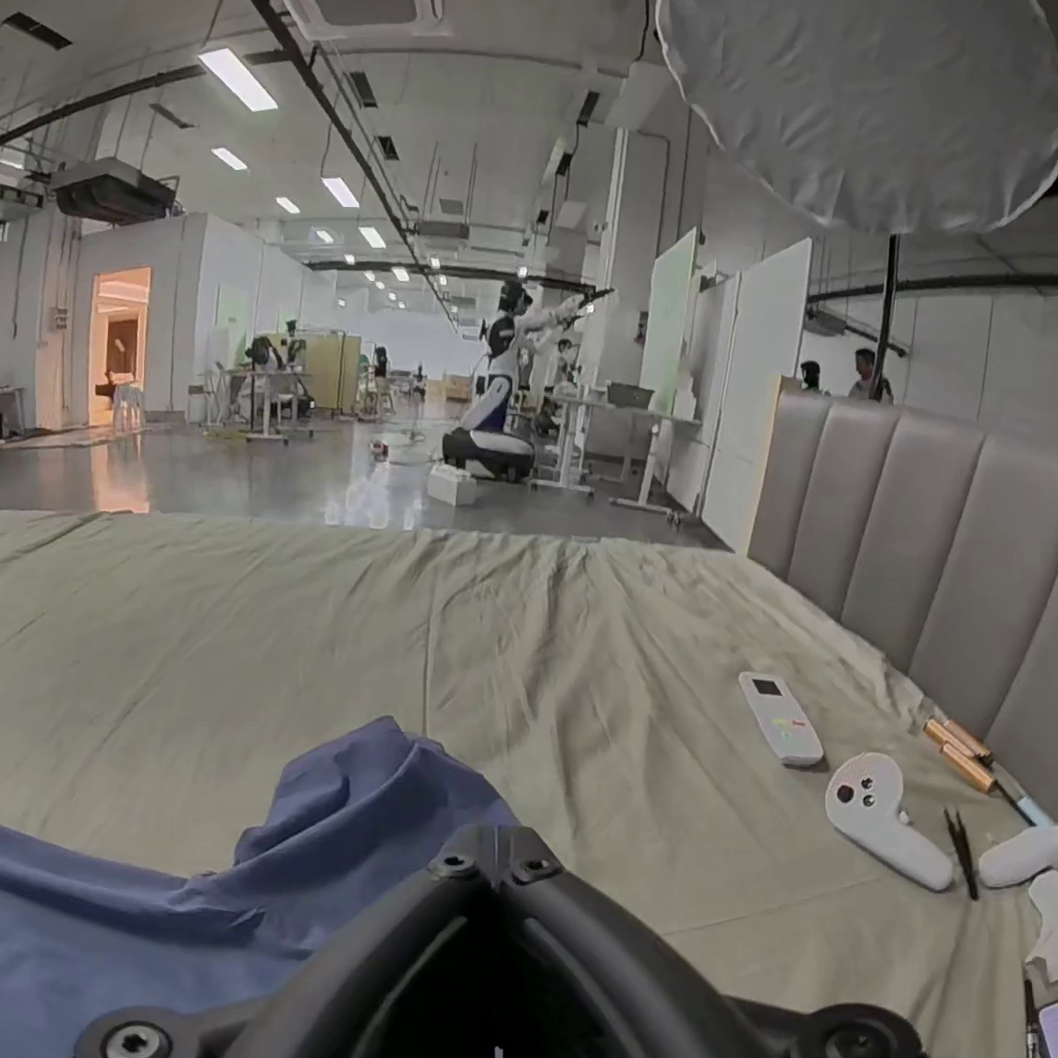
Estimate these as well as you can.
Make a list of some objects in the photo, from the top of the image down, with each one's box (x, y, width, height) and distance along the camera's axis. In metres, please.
- white humanoid robot: [443, 278, 153, 204]; 3.720 m
- white remote control: [738, 672, 86, 96]; 0.447 m
- white game controller: [825, 752, 130, 140]; 0.324 m

